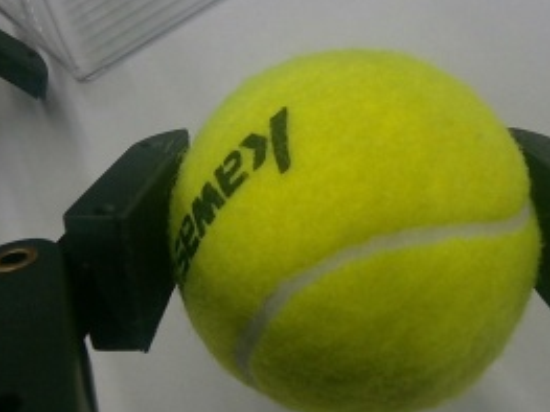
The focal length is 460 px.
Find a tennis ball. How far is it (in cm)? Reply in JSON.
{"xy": [356, 233], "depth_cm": 6.2}
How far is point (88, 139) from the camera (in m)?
0.237
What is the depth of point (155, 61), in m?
0.249
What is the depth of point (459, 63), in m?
0.211
